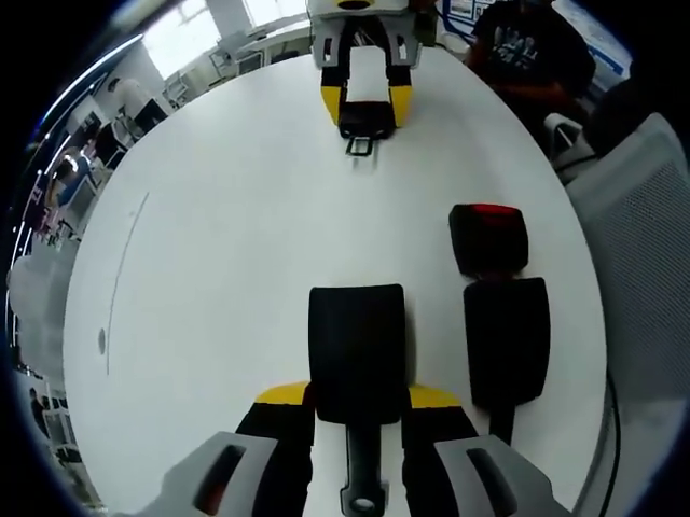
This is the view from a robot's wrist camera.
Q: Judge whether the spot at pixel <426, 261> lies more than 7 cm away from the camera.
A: yes
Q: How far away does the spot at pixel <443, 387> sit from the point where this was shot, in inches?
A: 4.8
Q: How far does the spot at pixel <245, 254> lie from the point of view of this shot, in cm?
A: 16.8
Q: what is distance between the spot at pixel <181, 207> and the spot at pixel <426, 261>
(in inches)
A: 10.6
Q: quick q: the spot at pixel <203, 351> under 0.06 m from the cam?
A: no
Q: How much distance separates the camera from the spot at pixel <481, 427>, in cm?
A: 10.7
